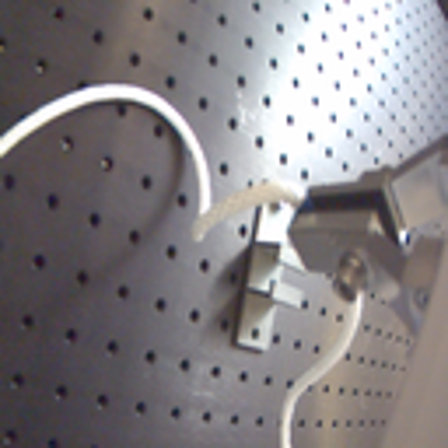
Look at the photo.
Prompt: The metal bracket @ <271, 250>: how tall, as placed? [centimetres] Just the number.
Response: 2.9

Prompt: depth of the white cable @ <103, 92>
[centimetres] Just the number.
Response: 18.7

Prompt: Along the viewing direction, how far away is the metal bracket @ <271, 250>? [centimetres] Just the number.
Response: 24.8

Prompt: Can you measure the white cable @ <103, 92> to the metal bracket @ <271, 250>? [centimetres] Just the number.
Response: 13.2

